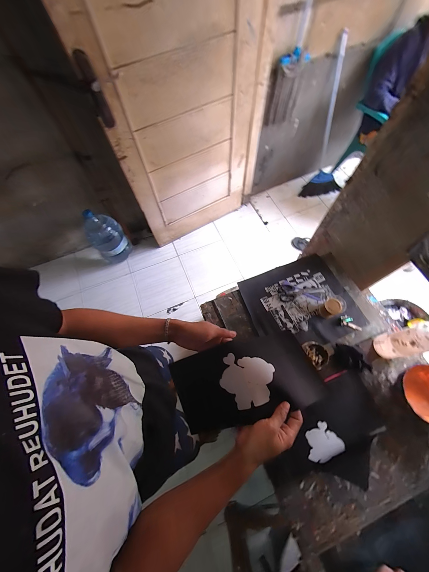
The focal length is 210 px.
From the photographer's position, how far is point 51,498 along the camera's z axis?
0.555ft

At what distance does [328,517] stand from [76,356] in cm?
82.6

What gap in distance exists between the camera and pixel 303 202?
187.0 cm

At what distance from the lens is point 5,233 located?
53.62 inches

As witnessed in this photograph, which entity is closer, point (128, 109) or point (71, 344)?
point (71, 344)

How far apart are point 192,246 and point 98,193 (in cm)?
74.2

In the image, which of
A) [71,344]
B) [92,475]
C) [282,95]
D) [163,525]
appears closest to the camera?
[92,475]

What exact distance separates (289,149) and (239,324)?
1.576 m

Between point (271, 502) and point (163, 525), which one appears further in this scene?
point (271, 502)

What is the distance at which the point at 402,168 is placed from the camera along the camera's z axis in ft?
2.064

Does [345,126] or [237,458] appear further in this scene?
[345,126]

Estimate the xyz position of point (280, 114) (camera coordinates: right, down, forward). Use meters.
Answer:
(0.426, -1.104, 1.347)

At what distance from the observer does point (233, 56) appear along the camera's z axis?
895mm

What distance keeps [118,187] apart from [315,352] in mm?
1323

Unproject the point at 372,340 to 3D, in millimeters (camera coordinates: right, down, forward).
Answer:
(600, 206, 794)

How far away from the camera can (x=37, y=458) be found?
0.174m

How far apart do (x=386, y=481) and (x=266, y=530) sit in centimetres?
75.7

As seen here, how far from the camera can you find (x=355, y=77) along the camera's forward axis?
4.282 feet

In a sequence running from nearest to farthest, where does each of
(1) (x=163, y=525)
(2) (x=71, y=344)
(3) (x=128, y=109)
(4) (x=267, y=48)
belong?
(2) (x=71, y=344), (1) (x=163, y=525), (3) (x=128, y=109), (4) (x=267, y=48)

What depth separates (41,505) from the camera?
16.4 centimetres

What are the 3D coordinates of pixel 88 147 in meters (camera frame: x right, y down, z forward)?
(-0.611, -0.672, 1.017)

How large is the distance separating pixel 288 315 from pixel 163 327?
1.872 ft

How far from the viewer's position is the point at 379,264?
0.831 meters
